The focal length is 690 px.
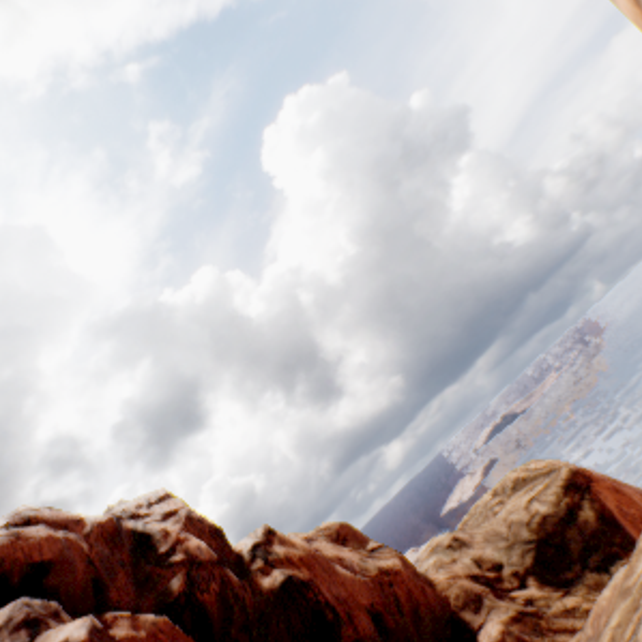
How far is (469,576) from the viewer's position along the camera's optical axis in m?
23.3

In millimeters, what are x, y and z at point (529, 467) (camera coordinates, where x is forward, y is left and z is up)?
(29806, -8377, -6090)

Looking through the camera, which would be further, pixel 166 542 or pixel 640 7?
pixel 166 542

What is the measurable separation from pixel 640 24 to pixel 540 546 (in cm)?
2100

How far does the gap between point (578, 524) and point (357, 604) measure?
28.6ft

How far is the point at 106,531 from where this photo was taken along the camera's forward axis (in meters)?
14.9

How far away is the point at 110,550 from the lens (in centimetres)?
1471

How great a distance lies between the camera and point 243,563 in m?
17.9

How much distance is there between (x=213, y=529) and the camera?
18.8 m

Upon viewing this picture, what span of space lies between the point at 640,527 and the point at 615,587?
841cm

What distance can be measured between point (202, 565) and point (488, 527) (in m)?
14.3

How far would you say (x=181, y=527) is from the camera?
58.5 feet

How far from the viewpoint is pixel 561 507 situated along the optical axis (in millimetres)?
24085

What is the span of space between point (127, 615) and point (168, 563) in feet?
12.7

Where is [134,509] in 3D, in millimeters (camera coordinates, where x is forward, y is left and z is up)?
(19094, 5439, -5375)

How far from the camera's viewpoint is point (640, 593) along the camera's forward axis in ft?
44.9

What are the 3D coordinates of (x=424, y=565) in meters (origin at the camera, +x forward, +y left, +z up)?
(26.19, -3.58, -9.10)

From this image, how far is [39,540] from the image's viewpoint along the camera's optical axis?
1253 centimetres

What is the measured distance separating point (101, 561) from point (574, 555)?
15.3 m
